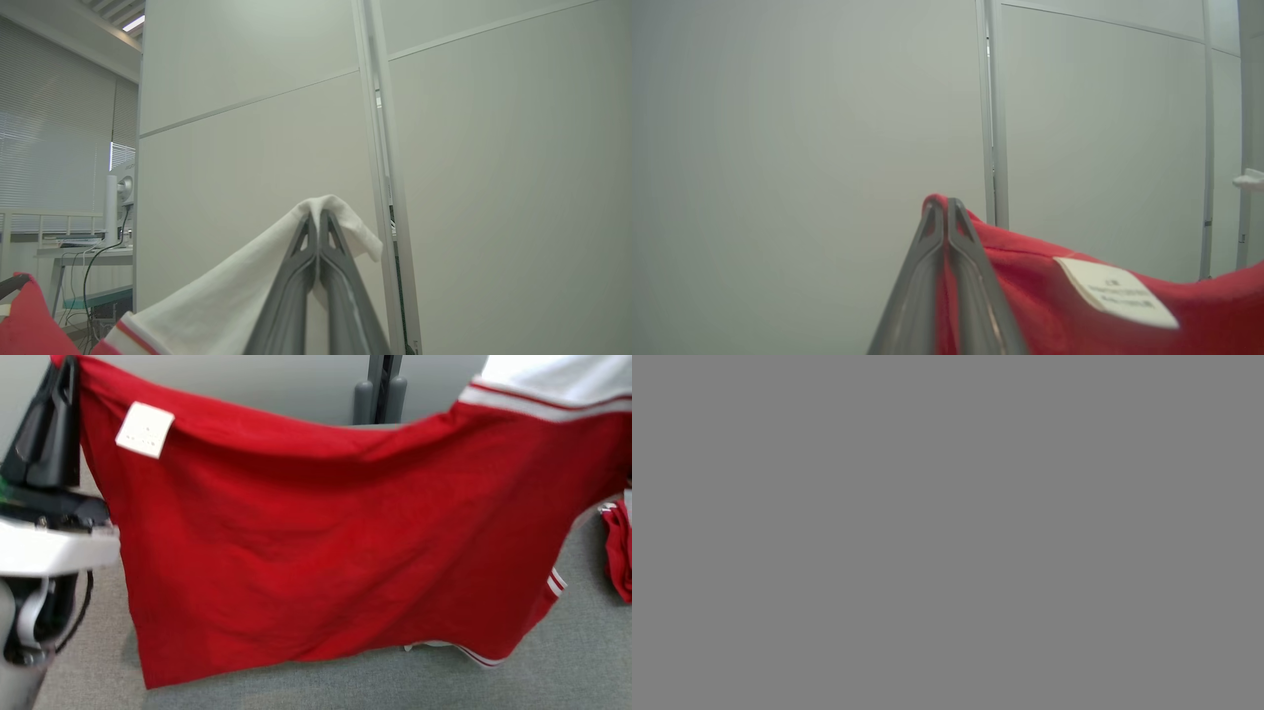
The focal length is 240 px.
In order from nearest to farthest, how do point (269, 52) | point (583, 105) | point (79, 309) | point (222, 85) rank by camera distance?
point (583, 105) < point (269, 52) < point (222, 85) < point (79, 309)

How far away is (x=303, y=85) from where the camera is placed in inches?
27.56

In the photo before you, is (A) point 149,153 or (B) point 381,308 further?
(A) point 149,153

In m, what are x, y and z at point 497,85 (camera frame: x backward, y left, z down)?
(-0.551, -0.424, -0.259)

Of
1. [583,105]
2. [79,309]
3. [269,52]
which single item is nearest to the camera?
[583,105]

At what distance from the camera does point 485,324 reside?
1.698ft

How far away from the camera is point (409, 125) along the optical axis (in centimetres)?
62.4

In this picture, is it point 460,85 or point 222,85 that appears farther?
point 222,85

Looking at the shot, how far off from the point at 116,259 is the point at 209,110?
35.26 inches

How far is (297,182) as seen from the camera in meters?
0.681

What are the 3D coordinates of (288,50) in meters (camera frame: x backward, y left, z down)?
(-0.718, 0.078, -0.438)

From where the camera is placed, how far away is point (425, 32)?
606mm

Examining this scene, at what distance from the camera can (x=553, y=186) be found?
49.7 cm

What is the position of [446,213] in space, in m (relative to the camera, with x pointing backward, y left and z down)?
(-0.578, -0.316, 0.041)

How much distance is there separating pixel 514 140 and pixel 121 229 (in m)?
1.666

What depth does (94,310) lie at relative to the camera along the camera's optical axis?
53.74 inches

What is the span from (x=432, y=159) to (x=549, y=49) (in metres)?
0.344

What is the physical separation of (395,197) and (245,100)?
1.811 feet

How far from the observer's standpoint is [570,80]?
1.613ft

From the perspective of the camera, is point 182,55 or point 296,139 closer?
point 296,139

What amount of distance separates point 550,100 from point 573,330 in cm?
48.2

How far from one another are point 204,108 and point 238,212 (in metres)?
0.379

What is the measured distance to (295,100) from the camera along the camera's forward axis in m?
0.711
